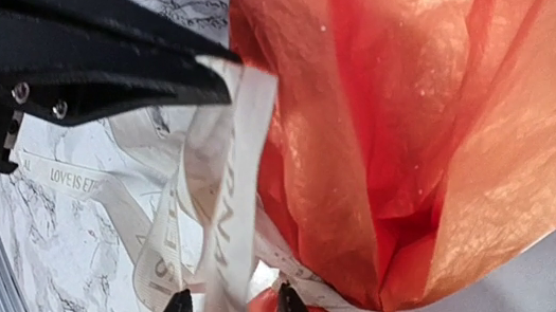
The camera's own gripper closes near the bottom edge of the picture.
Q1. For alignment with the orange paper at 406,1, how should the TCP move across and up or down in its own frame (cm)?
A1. right 5.7 cm; up 7.7 cm

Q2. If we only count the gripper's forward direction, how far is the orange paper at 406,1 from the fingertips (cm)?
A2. 5.1 cm

